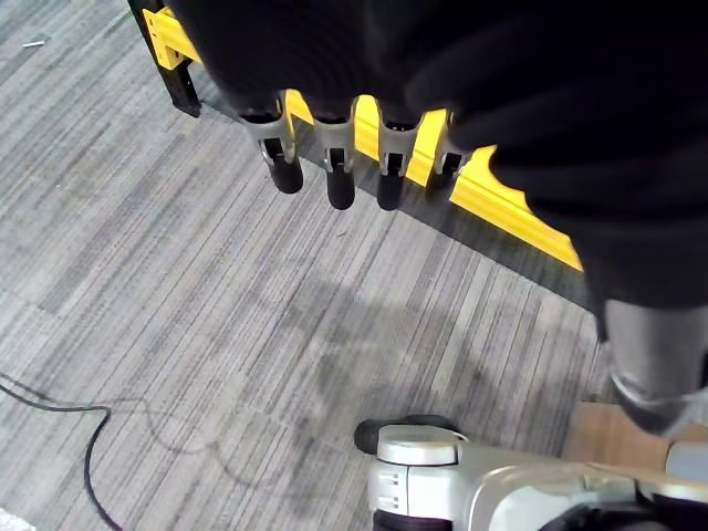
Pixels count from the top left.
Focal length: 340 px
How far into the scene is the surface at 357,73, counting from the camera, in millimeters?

67 mm

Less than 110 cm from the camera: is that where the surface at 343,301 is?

yep

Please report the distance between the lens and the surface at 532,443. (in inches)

25 in

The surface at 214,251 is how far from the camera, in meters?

0.64 m

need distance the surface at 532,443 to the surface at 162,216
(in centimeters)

80 cm

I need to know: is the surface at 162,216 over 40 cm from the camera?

yep

